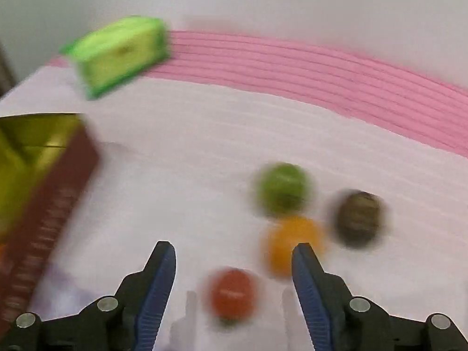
To crop the red tomato seen at x=232, y=293 out of the photo while keeping the dark fruit seen at x=358, y=217, which edge should you trim from: top or bottom?
[A] bottom [B] top
Answer: A
If I tell a helper to swap the dark fruit seen at x=358, y=217 with the red tomato seen at x=232, y=293, in which direction would they carry the red tomato seen at x=232, y=293 across the image, right or left?
[A] left [B] right
Answer: B
With a dark bar growing down from the image's top, would the red tomato seen at x=232, y=293 stay uncovered longer than the dark fruit seen at x=358, y=217?
[A] no [B] yes
Answer: B
Drawing a vertical divider line midway between the dark fruit seen at x=358, y=217 and the red tomato seen at x=232, y=293, which side of it is the dark fruit seen at x=358, y=217 on, left or right?
[A] left [B] right
Answer: B
